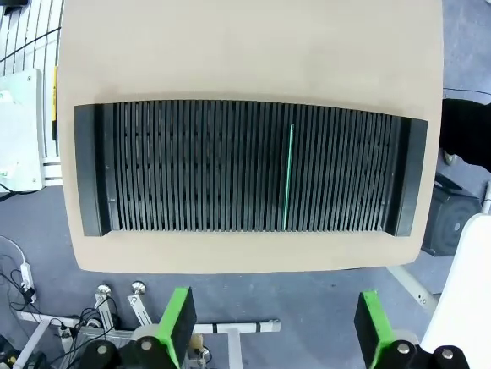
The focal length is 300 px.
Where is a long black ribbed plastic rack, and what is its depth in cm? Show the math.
Location: (175, 165)
Opposite edges: (250, 101), (250, 230)
Size in pixels = 230 - 101 = 129 px
Physical size: about 17.7 cm
Depth = focal length * physical size / size in pixels = 300 * 17.7 / 129 = 41.2 cm
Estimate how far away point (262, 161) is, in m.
0.401
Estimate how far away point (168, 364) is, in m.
0.082
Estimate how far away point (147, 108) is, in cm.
35.7
